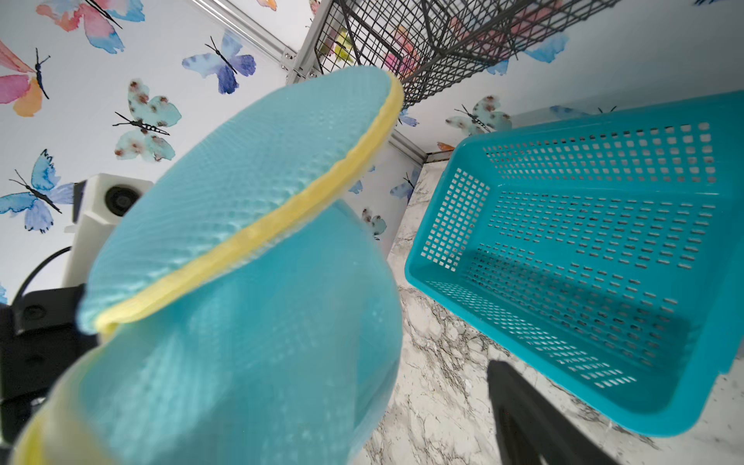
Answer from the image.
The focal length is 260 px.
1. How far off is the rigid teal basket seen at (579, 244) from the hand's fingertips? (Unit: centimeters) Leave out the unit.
38
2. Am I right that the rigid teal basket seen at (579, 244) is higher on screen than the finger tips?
yes
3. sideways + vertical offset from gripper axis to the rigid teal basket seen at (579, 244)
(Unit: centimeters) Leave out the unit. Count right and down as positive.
[28, 8]
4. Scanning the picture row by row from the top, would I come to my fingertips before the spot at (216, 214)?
no
